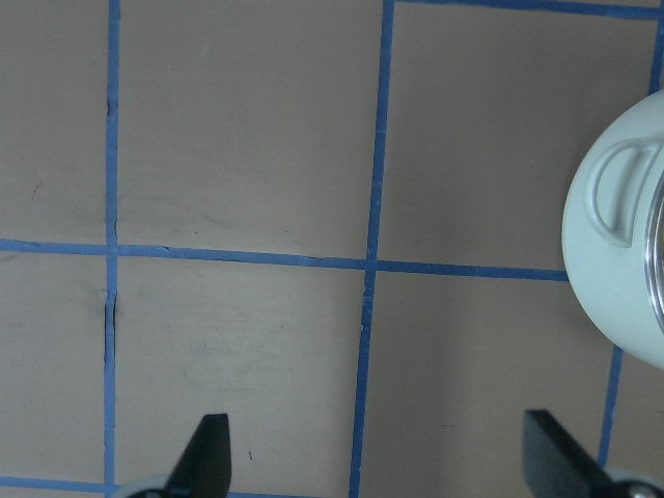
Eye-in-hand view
In this image, the pot handle near (x=646, y=147) sits on the gripper's right.
In the gripper frame, the pot handle near (x=646, y=147)'s up/down displacement from the approach line is 110 millimetres up.
Along the gripper's pointing direction, the pot handle near (x=646, y=147) lies ahead of the fingertips by 179 millimetres.
